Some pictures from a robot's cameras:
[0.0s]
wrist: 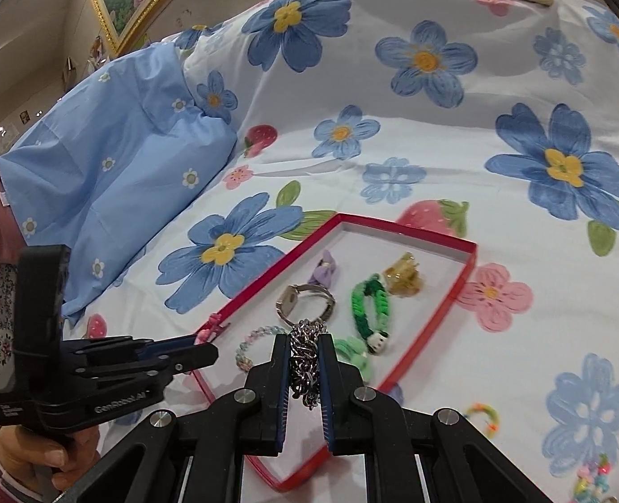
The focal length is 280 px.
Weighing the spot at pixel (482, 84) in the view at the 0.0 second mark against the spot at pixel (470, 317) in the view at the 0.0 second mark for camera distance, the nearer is the spot at pixel (470, 317) in the view at the 0.0 second mark.
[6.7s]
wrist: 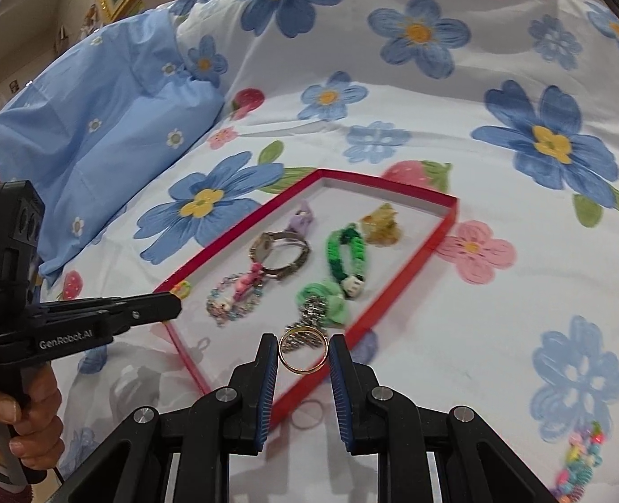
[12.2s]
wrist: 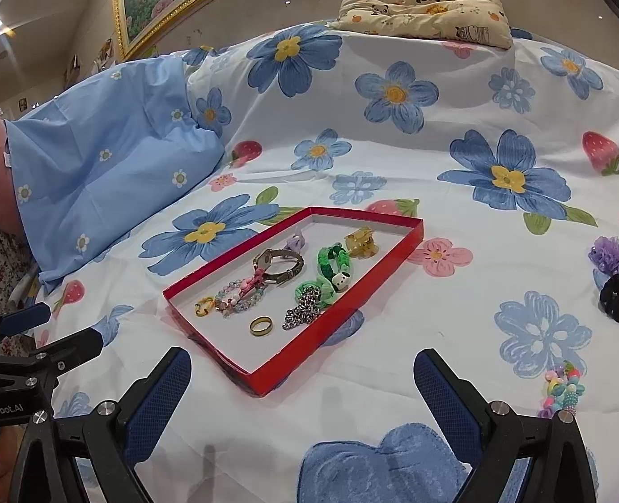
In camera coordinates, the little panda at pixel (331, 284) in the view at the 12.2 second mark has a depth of 11.2 inches.
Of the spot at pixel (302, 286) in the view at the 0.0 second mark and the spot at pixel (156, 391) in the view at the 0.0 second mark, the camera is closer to the spot at pixel (156, 391) in the view at the 0.0 second mark.
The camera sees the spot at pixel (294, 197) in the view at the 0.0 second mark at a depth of 19.5 inches.
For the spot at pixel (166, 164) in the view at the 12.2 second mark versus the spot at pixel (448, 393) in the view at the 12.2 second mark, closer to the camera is the spot at pixel (448, 393) in the view at the 12.2 second mark.
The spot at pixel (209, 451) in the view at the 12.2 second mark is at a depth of 5.2 inches.
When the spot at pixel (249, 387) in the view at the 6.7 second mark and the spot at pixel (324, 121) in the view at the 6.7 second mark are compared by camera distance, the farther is the spot at pixel (324, 121) in the view at the 6.7 second mark.
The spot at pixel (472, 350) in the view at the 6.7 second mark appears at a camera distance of 6.5 inches.
